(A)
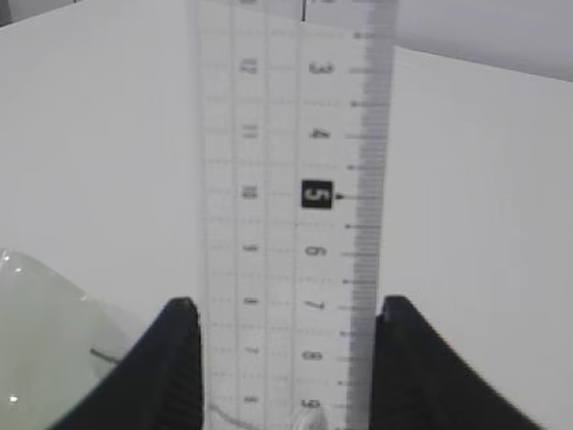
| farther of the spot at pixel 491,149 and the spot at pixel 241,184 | the spot at pixel 491,149 |
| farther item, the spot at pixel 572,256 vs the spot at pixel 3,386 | the spot at pixel 572,256 |
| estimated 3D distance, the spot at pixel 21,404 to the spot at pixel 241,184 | 28.0 centimetres |
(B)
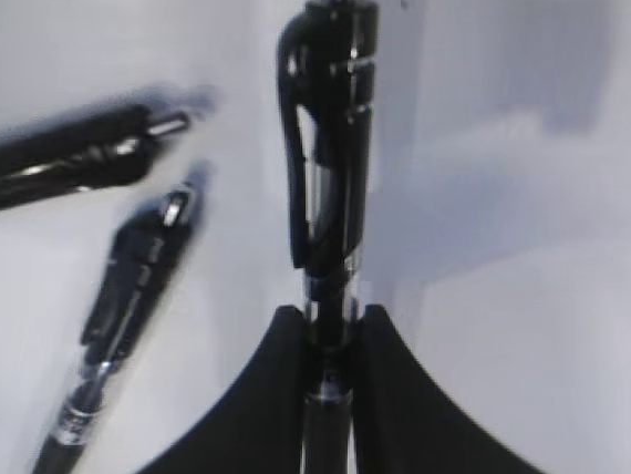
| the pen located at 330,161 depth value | 9.1 centimetres |
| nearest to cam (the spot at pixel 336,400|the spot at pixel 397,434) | the spot at pixel 397,434 |
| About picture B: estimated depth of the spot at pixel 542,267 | 13.8 centimetres |
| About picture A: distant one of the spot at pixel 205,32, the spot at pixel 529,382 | the spot at pixel 529,382 |
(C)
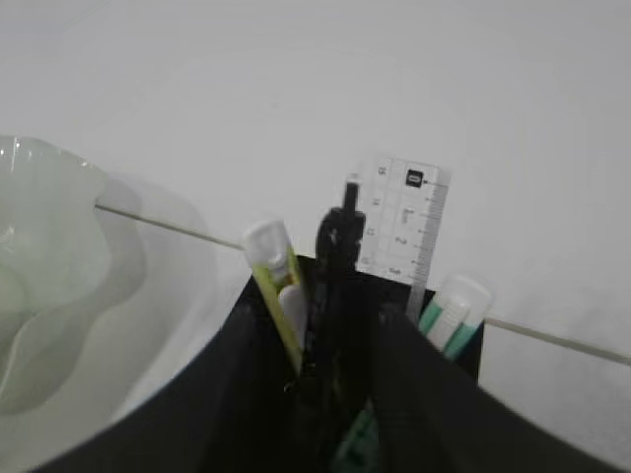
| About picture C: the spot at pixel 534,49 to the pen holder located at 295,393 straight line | 42.0 centimetres |
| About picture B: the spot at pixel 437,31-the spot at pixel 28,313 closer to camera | the spot at pixel 437,31 |
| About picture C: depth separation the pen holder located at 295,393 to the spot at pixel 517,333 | 9.0 centimetres |
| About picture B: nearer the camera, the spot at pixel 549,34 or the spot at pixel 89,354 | the spot at pixel 549,34 |
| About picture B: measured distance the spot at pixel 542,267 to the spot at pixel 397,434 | 8.2 centimetres |
